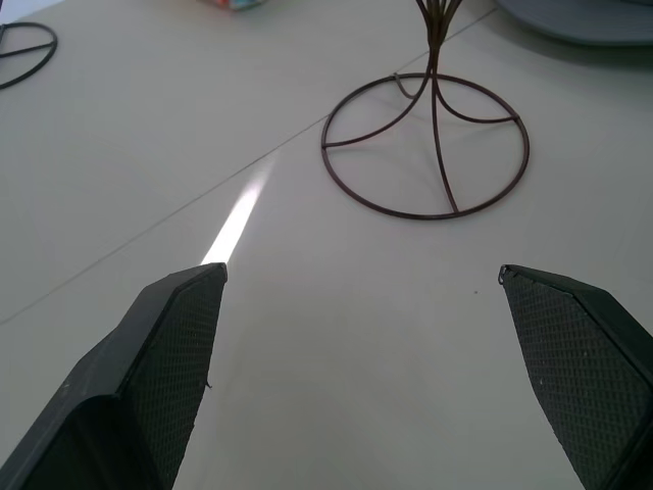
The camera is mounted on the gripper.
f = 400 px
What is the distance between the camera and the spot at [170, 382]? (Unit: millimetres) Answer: 69 mm
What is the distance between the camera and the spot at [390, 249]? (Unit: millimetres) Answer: 242 mm
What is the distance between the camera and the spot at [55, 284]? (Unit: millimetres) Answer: 250 mm
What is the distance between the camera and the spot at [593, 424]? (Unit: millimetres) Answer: 68 mm
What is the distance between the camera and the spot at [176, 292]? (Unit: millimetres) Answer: 74 mm
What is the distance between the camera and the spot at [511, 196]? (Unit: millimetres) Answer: 255 mm
